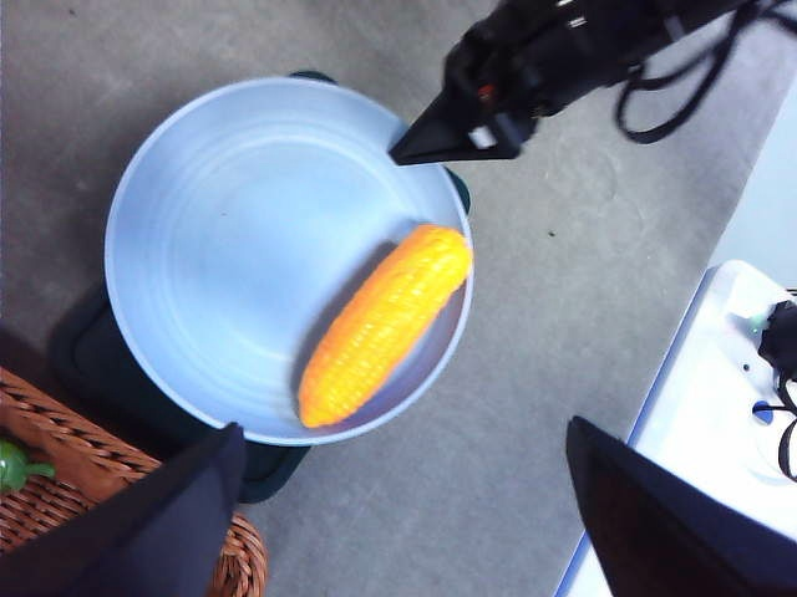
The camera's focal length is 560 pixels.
Tell me how wide the corn near x=384, y=321 is. Tell me briefly.
Close to 50 mm.
How far back from the lens is the light-blue plate near x=238, y=238? Tell me briefly.
Looks like 367 mm.
How long is it, the corn near x=384, y=321? Tell me briefly.
I'd put the corn near x=384, y=321 at 153 mm.
